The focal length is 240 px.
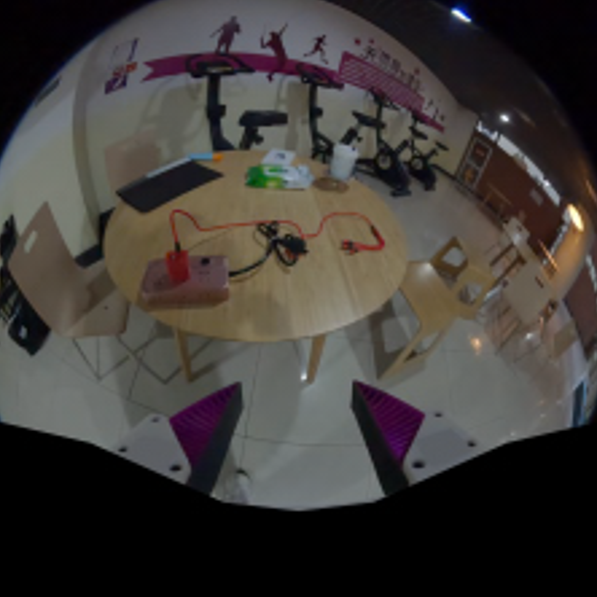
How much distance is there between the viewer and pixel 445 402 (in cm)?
118.8

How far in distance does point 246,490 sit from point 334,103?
3.672 meters

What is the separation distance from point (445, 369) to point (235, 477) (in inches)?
56.55

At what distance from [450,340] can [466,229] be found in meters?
2.643

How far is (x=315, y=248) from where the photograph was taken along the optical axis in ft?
1.718

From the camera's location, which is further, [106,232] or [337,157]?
[337,157]

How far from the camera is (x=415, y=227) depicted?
2494 mm

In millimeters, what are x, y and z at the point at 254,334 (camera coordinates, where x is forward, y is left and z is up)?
(365, 70, -57)

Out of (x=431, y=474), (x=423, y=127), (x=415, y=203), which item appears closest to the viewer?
(x=431, y=474)

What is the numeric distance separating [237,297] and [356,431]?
0.990 m

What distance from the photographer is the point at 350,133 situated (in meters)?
1.730

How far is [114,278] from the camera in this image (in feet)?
1.194

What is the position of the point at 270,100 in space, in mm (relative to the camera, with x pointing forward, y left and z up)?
(1743, 291, 2030)

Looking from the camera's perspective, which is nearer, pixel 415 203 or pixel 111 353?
pixel 111 353

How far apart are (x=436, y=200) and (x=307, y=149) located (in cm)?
257.1

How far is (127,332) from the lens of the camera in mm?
1091

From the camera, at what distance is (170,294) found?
0.347 meters

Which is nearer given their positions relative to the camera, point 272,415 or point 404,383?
point 272,415

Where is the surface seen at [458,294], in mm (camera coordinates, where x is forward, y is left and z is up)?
(1873, -1533, 38)

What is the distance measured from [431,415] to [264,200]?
64.2cm

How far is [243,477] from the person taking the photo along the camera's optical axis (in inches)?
30.58

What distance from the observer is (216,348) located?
1.161 metres

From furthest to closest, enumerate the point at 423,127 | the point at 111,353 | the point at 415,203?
the point at 423,127 → the point at 415,203 → the point at 111,353
